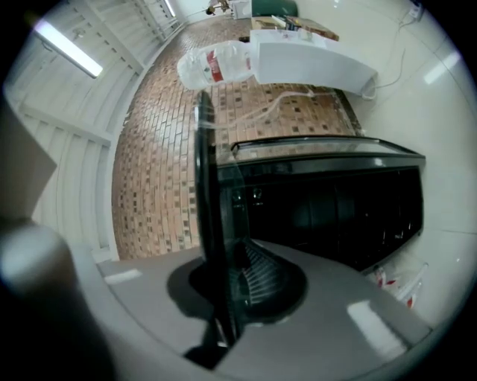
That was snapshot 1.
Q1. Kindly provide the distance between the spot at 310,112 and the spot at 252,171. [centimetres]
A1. Around 74.6 cm

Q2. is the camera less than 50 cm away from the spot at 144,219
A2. No

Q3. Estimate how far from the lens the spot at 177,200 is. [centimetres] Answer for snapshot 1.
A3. Around 67.9 cm

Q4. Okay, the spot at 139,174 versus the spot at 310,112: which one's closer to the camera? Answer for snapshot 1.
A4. The spot at 310,112

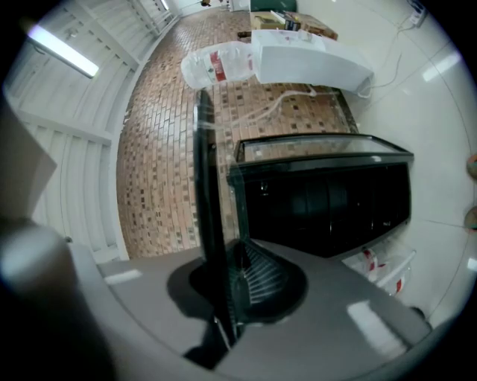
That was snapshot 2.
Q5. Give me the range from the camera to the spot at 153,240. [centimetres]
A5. Around 78.0 cm

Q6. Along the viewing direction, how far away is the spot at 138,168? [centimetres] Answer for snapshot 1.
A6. Around 75.2 cm

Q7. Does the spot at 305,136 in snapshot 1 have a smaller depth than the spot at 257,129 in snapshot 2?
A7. Yes

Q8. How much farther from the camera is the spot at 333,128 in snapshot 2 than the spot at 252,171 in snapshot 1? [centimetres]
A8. 37.5 cm

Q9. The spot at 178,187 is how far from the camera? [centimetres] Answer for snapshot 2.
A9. Around 75.4 cm

